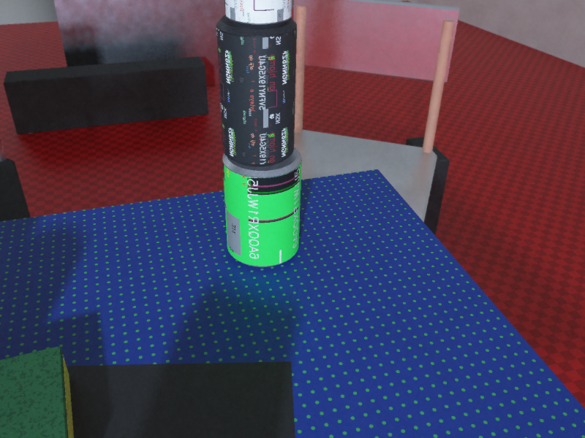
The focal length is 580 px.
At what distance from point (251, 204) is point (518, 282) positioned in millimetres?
1564

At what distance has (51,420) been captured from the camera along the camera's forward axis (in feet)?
1.27

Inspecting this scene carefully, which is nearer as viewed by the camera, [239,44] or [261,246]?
[239,44]

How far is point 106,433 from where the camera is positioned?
417 millimetres

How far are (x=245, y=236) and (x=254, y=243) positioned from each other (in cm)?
1.1

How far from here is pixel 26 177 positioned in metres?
2.37

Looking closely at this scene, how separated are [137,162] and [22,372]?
2149 millimetres

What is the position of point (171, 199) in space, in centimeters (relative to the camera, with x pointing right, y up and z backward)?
(-14.1, 2.3, -67.7)

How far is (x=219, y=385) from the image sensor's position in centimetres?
45.5

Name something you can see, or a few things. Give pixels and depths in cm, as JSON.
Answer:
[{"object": "can", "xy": [257, 91], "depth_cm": 47.6}]

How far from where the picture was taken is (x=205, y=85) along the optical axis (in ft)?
9.23

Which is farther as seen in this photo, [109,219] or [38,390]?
[109,219]

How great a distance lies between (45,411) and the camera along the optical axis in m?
0.39

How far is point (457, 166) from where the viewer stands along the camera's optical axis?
251.8 cm

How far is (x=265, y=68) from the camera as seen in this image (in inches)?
18.36

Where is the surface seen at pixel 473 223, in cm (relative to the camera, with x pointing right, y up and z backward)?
(67.1, -1.8, -215.3)

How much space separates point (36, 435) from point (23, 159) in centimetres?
236.2

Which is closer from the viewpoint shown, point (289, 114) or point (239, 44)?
point (239, 44)
